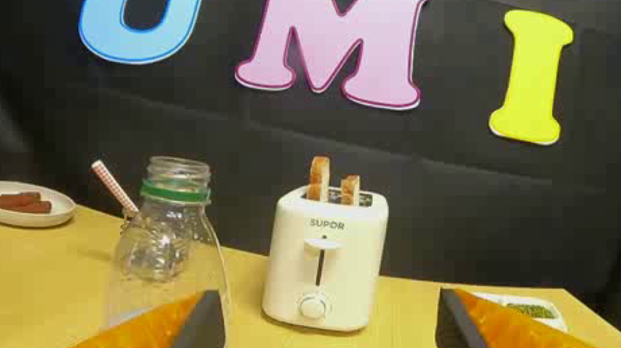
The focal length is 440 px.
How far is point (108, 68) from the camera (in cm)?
86.9
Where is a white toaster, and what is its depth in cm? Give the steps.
Pixel: (328, 235)
Edge pixels: (271, 249), (379, 265)
Size in the image = √((379 - 271)² + (265 - 249)²) = 109 px
Real size ≈ 11.8 cm
Depth = focal length · real size / size in the image = 440 · 11.8 / 109 = 47.6 cm
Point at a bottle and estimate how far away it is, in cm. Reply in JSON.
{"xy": [166, 248], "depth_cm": 19.5}
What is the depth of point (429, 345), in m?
0.427
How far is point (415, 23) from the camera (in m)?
0.835
